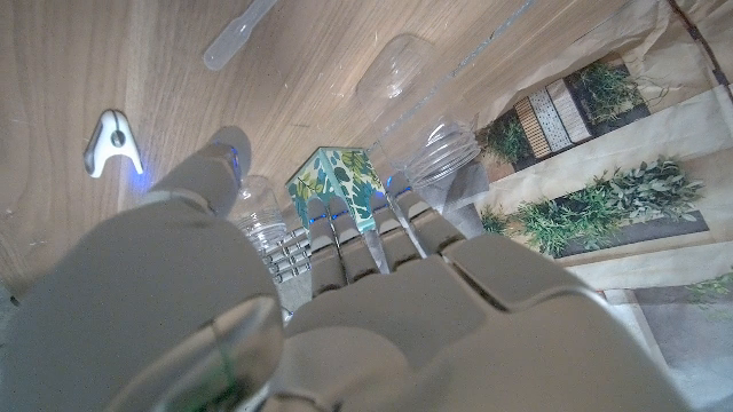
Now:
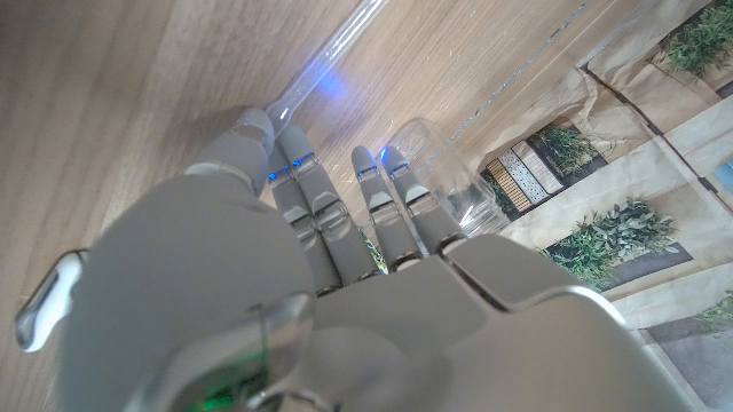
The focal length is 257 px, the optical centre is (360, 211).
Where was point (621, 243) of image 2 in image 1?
[636, 204]
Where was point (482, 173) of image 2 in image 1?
[508, 113]
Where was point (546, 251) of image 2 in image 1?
[554, 201]
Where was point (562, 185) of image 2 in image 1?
[590, 135]
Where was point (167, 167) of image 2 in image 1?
[163, 50]
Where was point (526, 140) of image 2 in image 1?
[564, 78]
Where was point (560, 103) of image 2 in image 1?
[618, 35]
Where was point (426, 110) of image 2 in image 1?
[418, 25]
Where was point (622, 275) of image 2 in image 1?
[626, 236]
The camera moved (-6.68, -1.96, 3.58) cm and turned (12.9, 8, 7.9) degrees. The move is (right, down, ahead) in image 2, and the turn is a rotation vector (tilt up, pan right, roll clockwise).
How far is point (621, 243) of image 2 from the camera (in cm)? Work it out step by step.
Match in image 1: (636, 204)
Lens distortion: small
With the camera's turn undone = (636, 204) rotated by (-12.9, -8, -7.9) degrees = (570, 228)
Shift in x = 570 − 621 = -51 px
Pixels from centre = 570 − 360 = 210 px
Depth = (focal length × move right − pixels from centre × move ahead) ÷ shift = (257 × (-6.68) − 210 × 3.58) ÷ (-51) = (-1716.76 − 751.8) ÷ (-51) = -2468.56 ÷ (-51) = 48.4 cm
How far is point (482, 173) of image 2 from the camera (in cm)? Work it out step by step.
Match in image 1: (508, 113)
Lens distortion: small, but non-square pixels can throw off triangulation
Depth ≈ 59.9 cm
